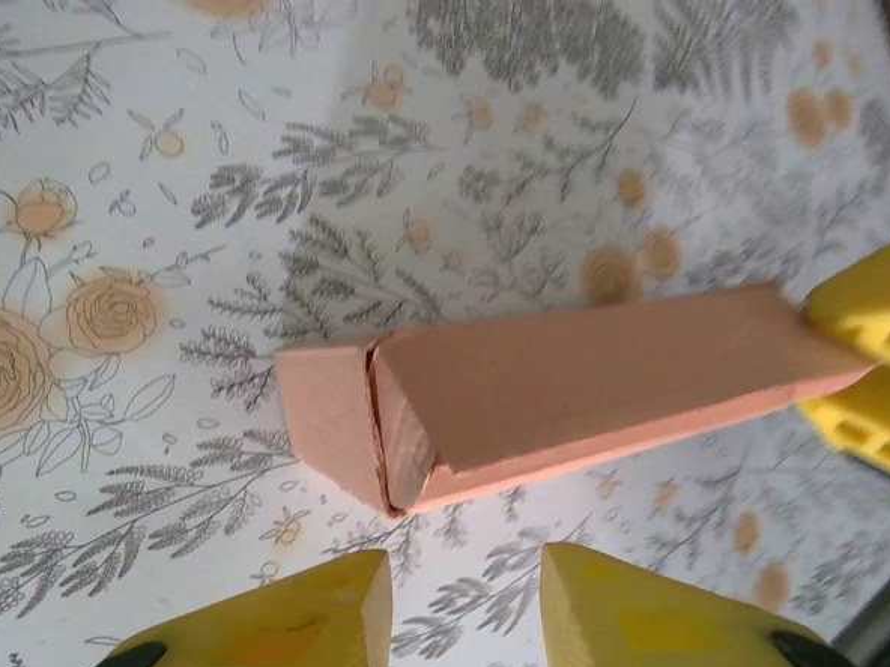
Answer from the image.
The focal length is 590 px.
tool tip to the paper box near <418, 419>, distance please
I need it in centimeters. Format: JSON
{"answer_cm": 3.4}

